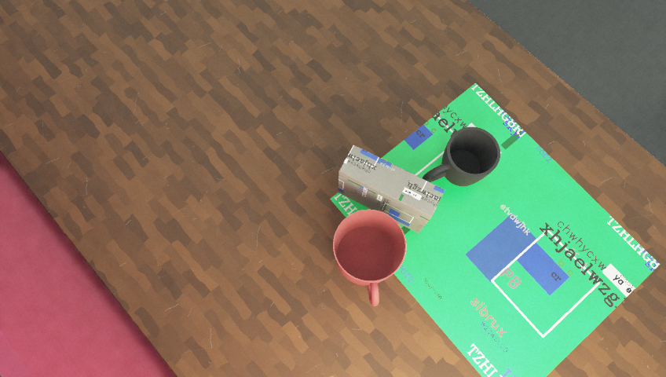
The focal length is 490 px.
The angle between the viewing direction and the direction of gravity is 17°.
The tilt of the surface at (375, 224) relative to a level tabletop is 86°.
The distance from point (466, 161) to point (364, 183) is 0.208 m.
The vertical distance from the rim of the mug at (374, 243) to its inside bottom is 0.083 m.
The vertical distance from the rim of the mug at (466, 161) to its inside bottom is 0.066 m.
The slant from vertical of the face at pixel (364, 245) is 90°.
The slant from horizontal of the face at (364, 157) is 0°.
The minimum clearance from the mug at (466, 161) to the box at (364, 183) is 0.022 m.
